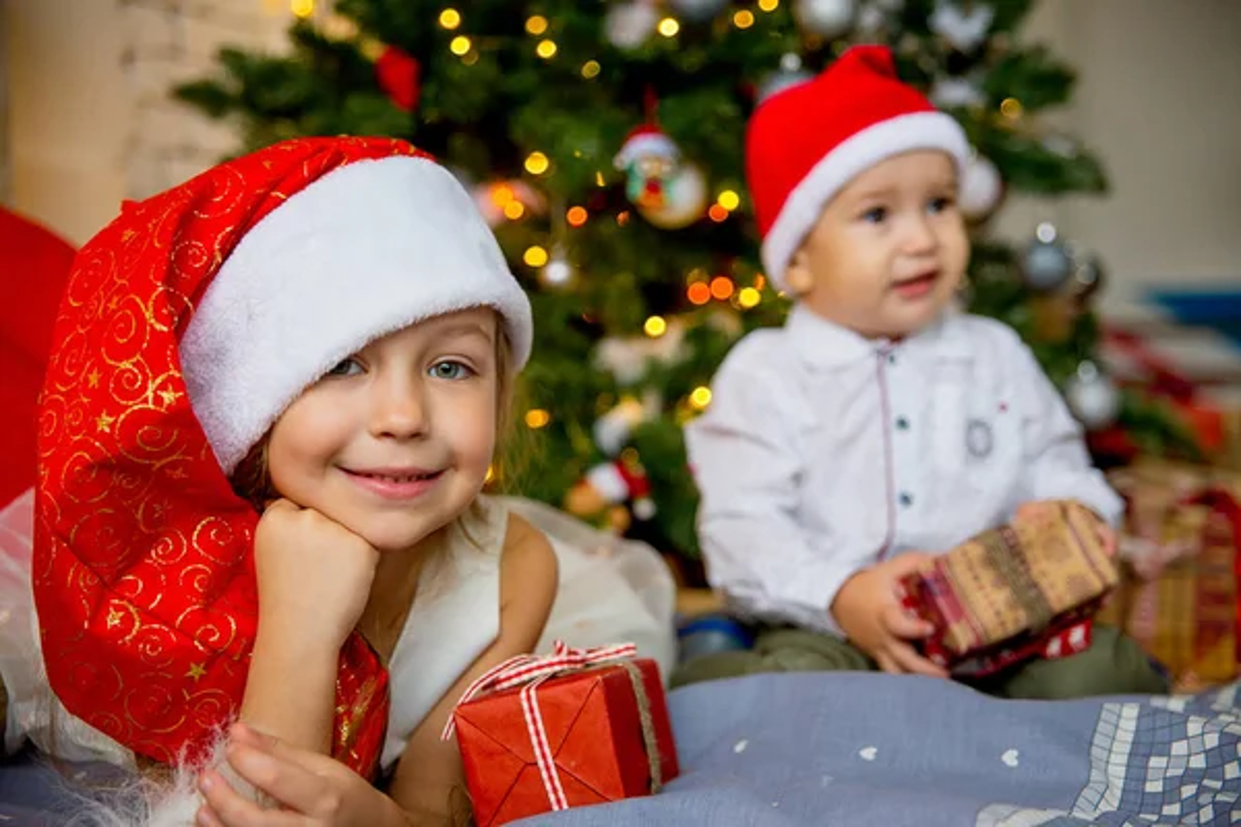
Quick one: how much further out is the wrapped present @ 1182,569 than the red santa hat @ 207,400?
0.56 m.
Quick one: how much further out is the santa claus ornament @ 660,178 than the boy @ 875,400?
0.24 m.
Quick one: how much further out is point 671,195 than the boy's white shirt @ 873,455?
0.26 m.
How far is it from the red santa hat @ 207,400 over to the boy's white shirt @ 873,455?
0.52 m.
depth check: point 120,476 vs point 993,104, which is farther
Point 993,104.
